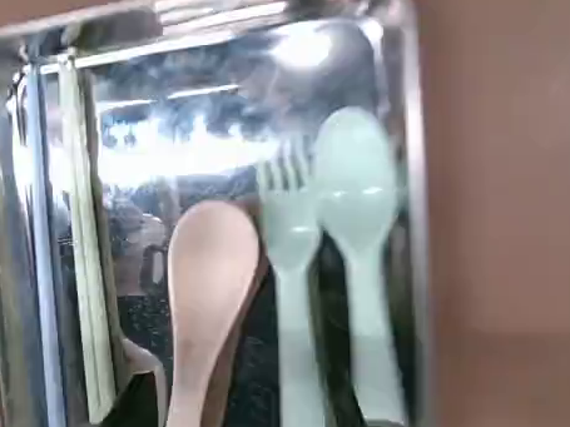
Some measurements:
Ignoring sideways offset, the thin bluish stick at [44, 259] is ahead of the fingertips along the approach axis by 93 mm.
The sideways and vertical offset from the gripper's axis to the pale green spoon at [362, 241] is 46 mm to the right and 40 mm up.
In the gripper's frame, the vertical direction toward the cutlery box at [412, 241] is up.
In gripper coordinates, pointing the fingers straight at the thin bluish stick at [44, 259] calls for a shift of 106 mm to the left and 22 mm up.
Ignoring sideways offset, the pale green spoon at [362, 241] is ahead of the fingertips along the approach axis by 44 mm.
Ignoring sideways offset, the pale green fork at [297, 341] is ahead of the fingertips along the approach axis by 52 mm.
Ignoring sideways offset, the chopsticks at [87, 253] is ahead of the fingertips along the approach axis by 85 mm.
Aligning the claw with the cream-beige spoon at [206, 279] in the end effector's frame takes 17 mm to the left and 25 mm up.
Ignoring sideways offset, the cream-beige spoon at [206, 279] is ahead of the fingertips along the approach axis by 40 mm.
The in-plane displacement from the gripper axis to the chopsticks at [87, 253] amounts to 81 mm to the left and 27 mm up.
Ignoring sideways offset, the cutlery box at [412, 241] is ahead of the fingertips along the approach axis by 40 mm.
